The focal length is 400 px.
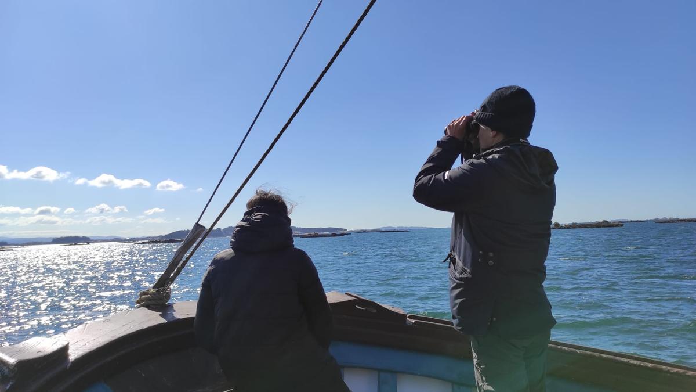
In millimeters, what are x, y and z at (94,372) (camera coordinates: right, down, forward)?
(-1472, 1025, 2354)

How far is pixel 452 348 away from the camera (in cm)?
279

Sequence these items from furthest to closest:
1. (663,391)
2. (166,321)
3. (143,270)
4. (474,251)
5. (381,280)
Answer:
(143,270) > (381,280) > (166,321) > (663,391) > (474,251)

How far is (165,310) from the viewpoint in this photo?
321cm

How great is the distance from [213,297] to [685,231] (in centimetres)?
9921

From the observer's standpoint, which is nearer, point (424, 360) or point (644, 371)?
point (644, 371)

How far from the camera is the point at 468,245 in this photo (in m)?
1.72

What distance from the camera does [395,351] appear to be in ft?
9.93

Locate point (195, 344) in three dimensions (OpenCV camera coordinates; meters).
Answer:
(-1.12, 1.10, 2.99)

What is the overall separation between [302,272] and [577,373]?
1743mm

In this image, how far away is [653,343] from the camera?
10312mm

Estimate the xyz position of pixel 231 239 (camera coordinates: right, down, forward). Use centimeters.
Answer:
(-58, 22, 202)

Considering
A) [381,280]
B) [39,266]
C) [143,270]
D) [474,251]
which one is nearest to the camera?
[474,251]

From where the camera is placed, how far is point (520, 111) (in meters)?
1.81

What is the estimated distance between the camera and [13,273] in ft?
170

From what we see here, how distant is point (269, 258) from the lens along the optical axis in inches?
76.1

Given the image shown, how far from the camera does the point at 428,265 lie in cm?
3083

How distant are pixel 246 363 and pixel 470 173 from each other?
1.31 meters

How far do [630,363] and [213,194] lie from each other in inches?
129

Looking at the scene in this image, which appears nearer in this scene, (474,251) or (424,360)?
(474,251)

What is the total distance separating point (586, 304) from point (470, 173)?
15.8m

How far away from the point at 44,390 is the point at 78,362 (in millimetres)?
205

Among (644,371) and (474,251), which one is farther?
(644,371)
